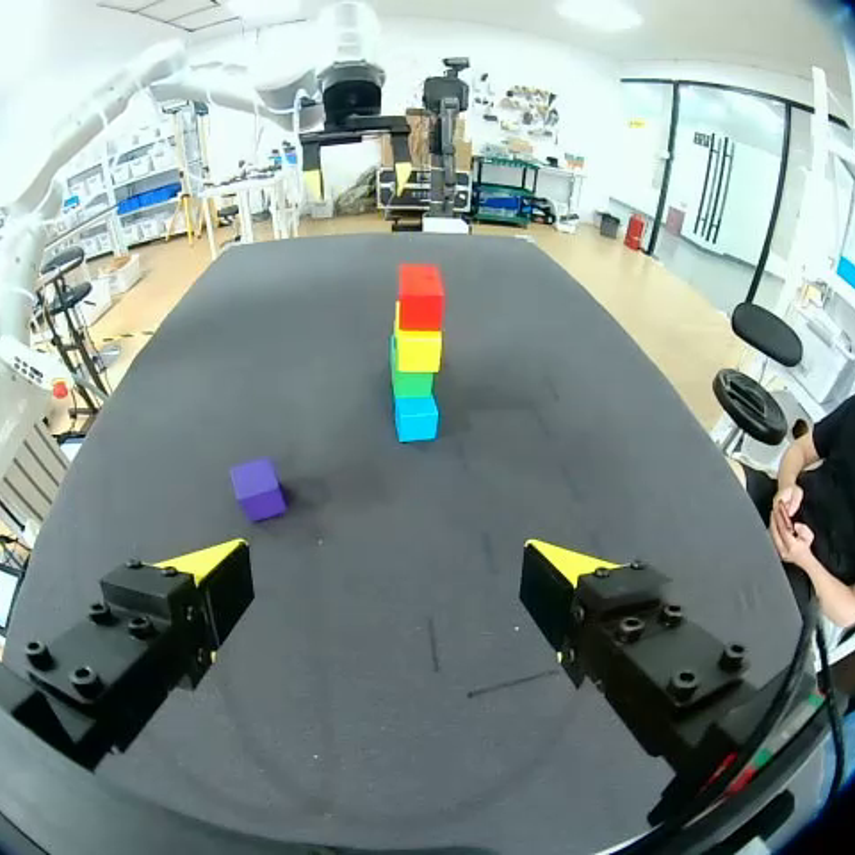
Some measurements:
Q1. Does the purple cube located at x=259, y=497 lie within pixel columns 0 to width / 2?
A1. yes

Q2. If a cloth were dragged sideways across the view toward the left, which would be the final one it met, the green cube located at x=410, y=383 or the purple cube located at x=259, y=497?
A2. the purple cube

